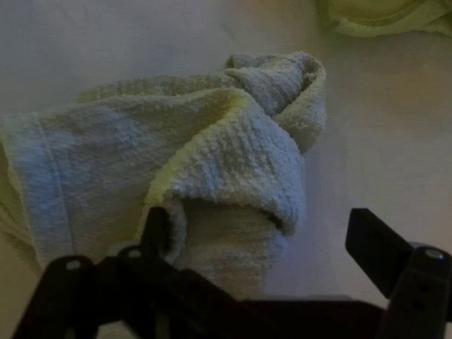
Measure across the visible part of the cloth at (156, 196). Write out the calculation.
Physical size ≈ 15.2 cm
Edges: (7, 232), (303, 162)
Size in pixels = √((303 - 7)² + (232 - 162)²) = 304 px
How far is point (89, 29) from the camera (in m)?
0.207
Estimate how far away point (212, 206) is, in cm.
15.6
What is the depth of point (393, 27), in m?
0.222
